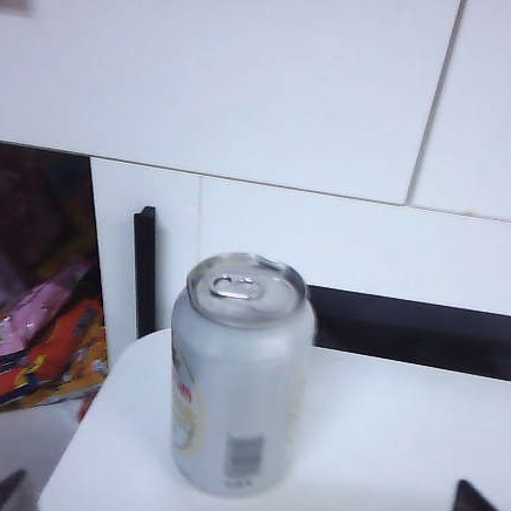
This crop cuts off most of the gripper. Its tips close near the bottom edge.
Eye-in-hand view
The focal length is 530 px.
[INFO] remaining gripper advance to the can near (x=242, y=322): 11.1 centimetres
